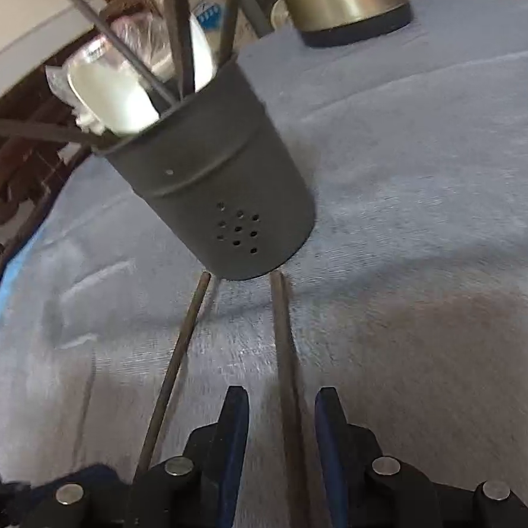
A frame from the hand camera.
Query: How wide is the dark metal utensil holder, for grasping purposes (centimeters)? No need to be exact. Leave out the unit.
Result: 7
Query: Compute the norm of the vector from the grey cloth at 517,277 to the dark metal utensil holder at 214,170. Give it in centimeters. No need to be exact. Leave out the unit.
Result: 14
